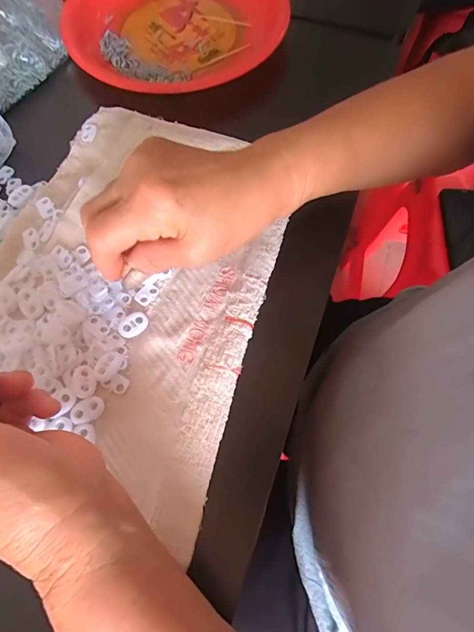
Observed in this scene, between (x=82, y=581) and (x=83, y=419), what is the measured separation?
0.359ft

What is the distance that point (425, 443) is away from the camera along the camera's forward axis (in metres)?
0.214

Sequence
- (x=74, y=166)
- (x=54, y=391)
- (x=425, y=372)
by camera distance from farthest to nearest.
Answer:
1. (x=74, y=166)
2. (x=54, y=391)
3. (x=425, y=372)

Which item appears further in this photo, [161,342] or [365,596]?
[161,342]

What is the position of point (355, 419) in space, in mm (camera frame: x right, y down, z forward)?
(88, 76, 286)

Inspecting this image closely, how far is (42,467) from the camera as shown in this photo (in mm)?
171

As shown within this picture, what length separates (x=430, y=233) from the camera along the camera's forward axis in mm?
622

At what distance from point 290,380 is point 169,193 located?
19.63 inches

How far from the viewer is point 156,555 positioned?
19.2 cm

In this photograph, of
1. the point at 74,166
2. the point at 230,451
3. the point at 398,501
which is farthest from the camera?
the point at 230,451

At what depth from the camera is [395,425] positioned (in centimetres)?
24.3

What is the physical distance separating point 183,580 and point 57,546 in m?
0.073

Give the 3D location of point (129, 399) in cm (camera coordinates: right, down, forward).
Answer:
(-7.3, 5.7, 26.8)

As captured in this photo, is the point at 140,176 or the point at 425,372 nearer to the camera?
the point at 140,176

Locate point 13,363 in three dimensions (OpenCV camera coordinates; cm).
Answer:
(-15.2, 3.2, 26.8)

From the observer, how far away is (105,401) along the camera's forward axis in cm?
26.6

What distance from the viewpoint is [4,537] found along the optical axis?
0.530ft

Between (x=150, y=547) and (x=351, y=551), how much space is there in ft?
0.434

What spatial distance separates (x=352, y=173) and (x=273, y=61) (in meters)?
0.305

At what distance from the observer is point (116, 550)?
17.6cm

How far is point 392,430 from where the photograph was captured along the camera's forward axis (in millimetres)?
243

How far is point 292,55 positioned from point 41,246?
0.373 m
